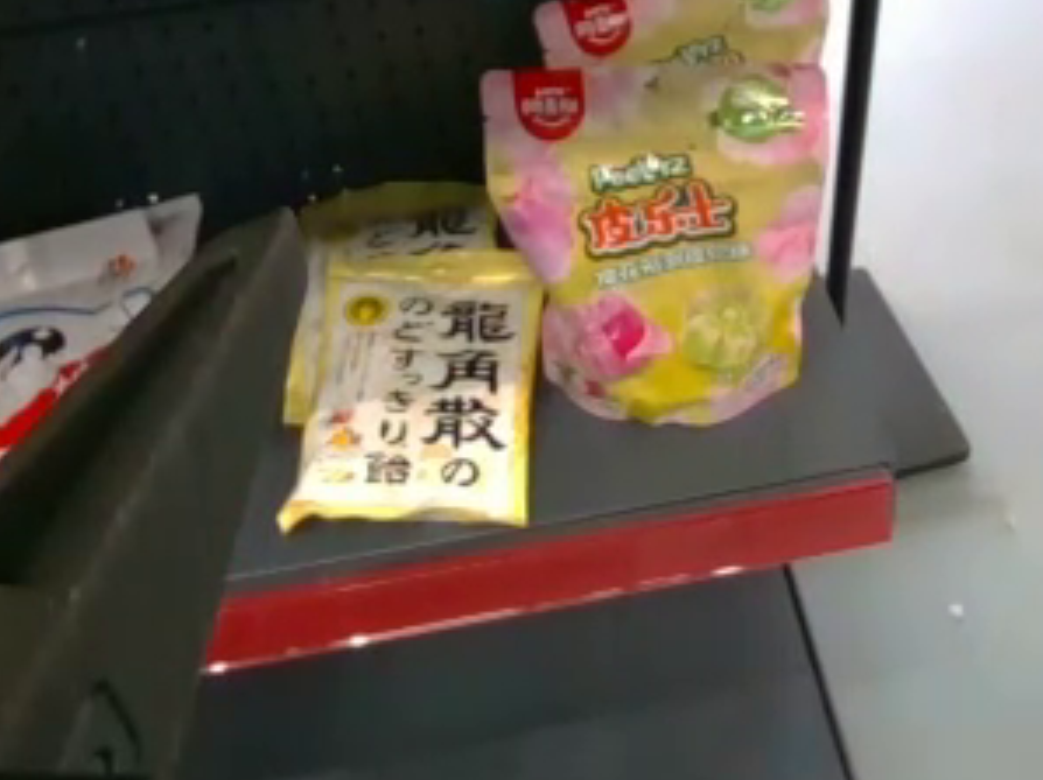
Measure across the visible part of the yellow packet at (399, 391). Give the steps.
Actual size ≈ 11.9 cm
Endpoints: (321, 386), (531, 400)
Size in pixels = √((531 - 321)² + (400 - 386)²) = 210 px
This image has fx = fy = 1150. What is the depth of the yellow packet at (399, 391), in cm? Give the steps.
Depth = focal length · actual size / size in pixels = 1150 · 11.9 / 210 = 65.2 cm
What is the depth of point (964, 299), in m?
1.39
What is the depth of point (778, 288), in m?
0.61
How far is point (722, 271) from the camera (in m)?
0.60
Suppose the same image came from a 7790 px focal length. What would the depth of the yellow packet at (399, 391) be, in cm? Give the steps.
Depth = focal length · actual size / size in pixels = 7790 · 11.9 / 210 = 441.4 cm
